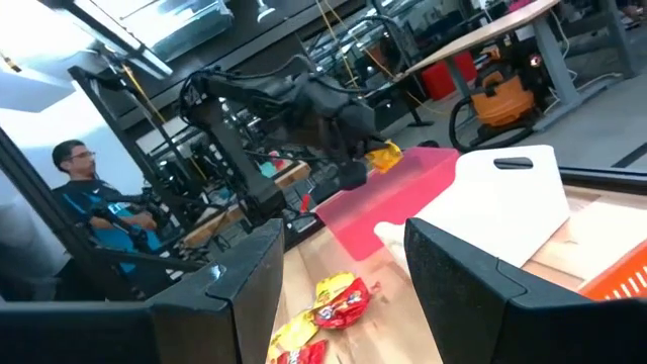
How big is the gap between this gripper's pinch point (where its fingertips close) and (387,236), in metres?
0.288

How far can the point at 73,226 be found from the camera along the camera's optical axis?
0.653 meters

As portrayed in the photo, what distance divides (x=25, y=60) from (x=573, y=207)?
3773 millimetres

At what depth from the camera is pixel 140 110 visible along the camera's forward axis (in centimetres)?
286.5

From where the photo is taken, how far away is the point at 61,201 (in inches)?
25.80

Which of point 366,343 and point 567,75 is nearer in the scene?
point 366,343

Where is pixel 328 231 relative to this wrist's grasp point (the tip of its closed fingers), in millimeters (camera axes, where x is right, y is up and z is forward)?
(4, -94, 628)

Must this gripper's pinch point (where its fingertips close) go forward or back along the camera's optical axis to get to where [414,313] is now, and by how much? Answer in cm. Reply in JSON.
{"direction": "forward", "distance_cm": 25.6}

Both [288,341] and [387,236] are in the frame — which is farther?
[288,341]

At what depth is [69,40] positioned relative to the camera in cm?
294.1

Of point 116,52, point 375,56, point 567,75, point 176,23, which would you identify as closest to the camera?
point 567,75

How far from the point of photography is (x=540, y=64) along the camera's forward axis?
2711 millimetres

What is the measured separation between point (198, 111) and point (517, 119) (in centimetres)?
289.0

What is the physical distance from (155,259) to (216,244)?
1120 millimetres

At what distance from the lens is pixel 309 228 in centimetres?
76.7

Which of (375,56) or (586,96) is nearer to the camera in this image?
(586,96)

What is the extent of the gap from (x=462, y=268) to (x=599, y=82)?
344.9 cm

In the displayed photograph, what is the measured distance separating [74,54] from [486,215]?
12.591 ft

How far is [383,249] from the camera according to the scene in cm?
53.3

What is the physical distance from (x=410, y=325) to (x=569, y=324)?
0.341 meters

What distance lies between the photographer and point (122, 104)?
2.812 m

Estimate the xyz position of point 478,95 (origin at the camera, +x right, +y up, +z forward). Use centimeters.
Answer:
(139.9, 75.9, 291.2)

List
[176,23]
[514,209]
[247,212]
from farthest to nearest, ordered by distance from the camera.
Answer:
[176,23]
[247,212]
[514,209]

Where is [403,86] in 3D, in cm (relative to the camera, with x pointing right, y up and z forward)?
(113.5, 130.2, 453.3)

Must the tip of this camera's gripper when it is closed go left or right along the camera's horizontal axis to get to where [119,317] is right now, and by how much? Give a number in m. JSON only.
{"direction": "left", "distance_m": 0.032}

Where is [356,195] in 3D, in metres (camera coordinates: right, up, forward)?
(0.074, -0.032, 0.708)

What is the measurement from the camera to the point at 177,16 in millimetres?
3602
